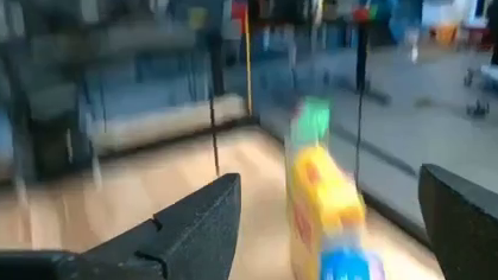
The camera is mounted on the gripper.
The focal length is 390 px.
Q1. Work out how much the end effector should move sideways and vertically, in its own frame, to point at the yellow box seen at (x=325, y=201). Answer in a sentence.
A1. Move the gripper 11 mm to the right and 105 mm down.

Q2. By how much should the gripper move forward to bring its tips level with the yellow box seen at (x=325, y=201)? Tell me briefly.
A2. 149 mm ahead.

